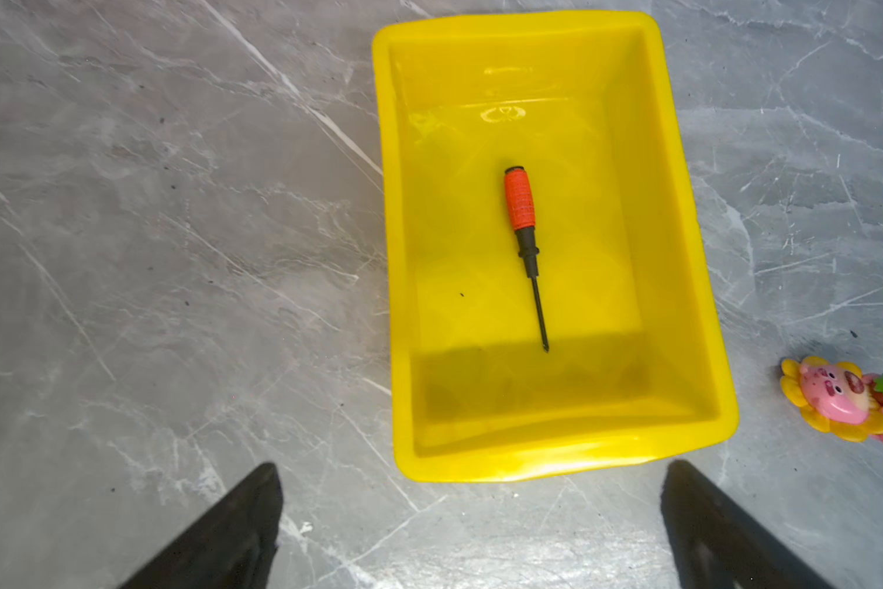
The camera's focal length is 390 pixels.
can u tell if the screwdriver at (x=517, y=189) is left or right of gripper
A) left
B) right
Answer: B
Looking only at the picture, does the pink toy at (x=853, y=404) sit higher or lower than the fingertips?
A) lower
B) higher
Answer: B
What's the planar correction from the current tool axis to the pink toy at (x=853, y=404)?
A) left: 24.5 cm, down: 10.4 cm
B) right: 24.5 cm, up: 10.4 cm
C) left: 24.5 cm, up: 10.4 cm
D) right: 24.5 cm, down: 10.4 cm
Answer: D
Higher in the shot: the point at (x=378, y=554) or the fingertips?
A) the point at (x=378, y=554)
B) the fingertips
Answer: B
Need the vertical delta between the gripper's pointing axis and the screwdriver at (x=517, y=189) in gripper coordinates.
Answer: up: 0.2 cm
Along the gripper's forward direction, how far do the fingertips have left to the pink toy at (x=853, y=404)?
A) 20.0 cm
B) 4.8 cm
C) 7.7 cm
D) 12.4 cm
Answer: D
